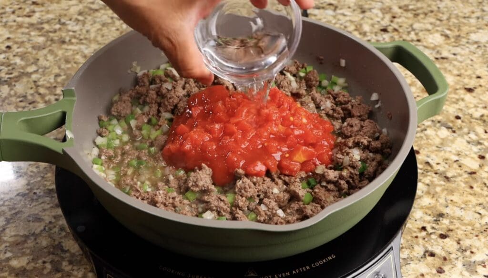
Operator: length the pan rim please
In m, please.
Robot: 0.252 m
